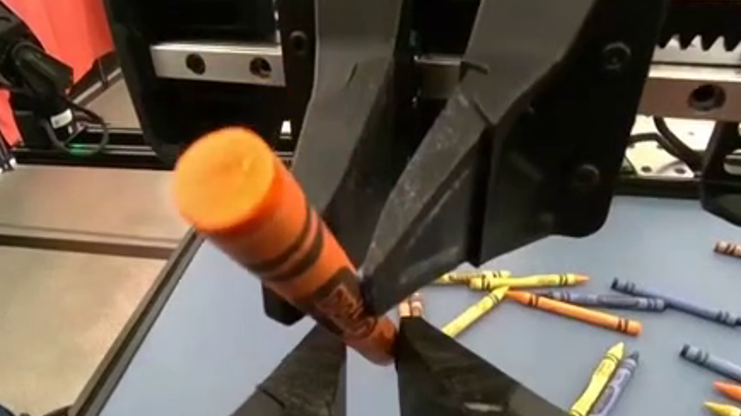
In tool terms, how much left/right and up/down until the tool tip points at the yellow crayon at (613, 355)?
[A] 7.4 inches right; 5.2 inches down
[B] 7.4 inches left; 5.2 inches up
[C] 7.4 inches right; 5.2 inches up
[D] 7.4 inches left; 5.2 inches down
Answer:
A
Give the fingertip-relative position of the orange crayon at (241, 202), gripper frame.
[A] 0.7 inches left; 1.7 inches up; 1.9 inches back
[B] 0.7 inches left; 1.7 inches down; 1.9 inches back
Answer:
A
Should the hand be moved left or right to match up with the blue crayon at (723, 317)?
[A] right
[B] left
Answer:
A
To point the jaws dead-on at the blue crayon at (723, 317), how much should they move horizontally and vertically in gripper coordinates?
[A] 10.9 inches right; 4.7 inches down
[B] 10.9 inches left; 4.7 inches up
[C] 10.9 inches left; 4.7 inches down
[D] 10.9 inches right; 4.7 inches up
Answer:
A
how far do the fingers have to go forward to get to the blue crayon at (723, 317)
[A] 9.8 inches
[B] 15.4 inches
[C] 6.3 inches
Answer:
A
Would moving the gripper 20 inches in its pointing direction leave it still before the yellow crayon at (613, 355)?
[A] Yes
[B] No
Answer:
B
